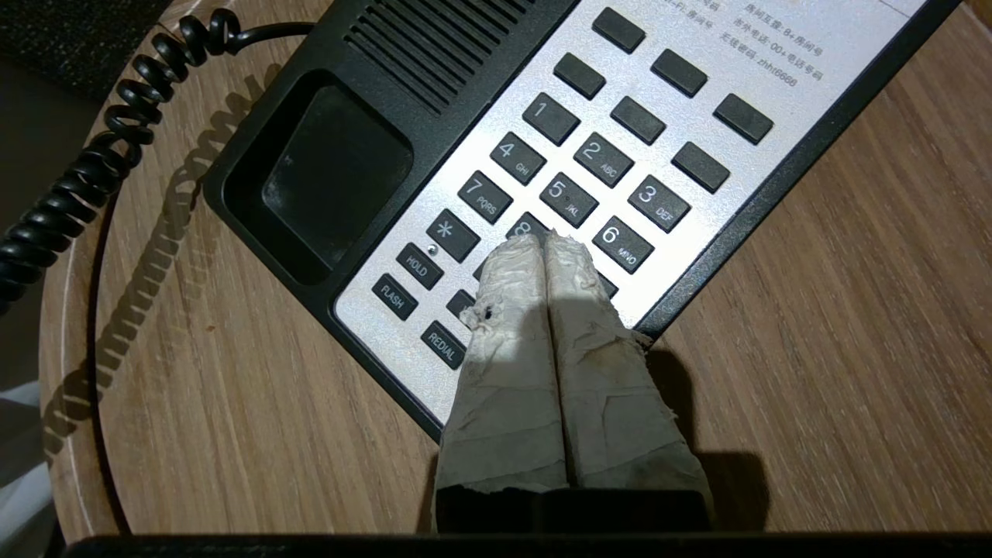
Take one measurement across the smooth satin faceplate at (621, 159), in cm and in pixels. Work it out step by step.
Actual size ≈ 7.5 cm
Opposite edges: (522, 70), (713, 241)
Size in pixels = √((713 − 522)² + (241 − 70)²) = 256 px
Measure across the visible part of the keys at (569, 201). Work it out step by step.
Actual size ≈ 1.4 cm
Opposite edges: (549, 184), (587, 216)
Size in pixels = √((587 − 549)² + (216 − 184)²) = 50 px
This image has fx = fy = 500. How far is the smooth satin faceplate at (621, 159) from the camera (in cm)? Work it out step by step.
Distance = focal length × actual size ÷ size in pixels = 500 × 7.5 ÷ 256 = 14.6 cm
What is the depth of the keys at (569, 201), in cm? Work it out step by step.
Distance = focal length × actual size ÷ size in pixels = 500 × 1.4 ÷ 50 = 14.0 cm
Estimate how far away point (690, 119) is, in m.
0.139
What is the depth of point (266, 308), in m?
0.200
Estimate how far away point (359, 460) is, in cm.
18.5
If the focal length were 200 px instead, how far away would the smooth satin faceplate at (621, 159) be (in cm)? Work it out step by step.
Distance = focal length × actual size ÷ size in pixels = 200 × 7.5 ÷ 256 = 5.9 cm
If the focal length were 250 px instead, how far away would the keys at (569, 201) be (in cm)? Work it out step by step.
Distance = focal length × actual size ÷ size in pixels = 250 × 1.4 ÷ 50 = 7.0 cm
